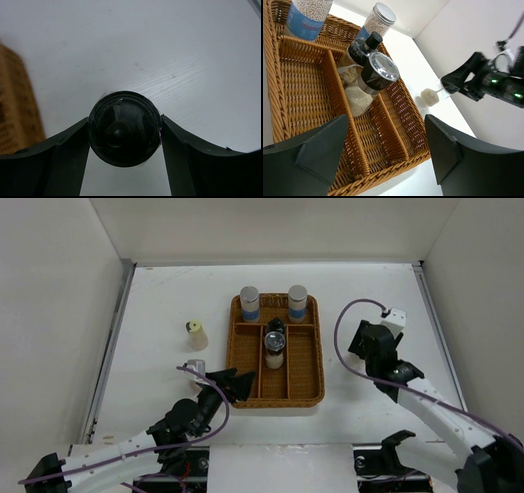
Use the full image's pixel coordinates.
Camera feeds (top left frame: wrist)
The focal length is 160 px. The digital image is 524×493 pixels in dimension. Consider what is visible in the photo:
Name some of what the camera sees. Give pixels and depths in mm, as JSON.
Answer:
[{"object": "black-topped shaker", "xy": [123, 127], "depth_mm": 113}]

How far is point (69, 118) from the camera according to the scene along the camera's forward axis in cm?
27.5

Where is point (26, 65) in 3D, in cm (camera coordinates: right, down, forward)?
(-19.7, -6.3, 30.0)

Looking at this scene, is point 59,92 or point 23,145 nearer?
point 23,145

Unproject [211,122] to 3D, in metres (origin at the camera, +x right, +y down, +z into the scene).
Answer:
(0.129, 0.037, 0.255)

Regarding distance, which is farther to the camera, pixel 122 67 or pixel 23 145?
pixel 122 67

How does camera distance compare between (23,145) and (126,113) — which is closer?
(126,113)

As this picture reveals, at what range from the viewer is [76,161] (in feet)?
0.34

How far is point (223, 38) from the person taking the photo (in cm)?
27.7

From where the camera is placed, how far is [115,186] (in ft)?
0.82

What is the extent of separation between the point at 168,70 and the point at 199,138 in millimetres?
200

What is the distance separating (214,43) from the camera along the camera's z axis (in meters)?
0.28

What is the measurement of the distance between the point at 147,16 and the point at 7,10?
0.938ft

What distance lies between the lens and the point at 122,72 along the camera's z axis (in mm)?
282

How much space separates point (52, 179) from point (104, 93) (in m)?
0.21

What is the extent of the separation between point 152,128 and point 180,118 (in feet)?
0.49

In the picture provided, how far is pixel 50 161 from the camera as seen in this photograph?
0.07 meters

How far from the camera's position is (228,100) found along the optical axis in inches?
10.18
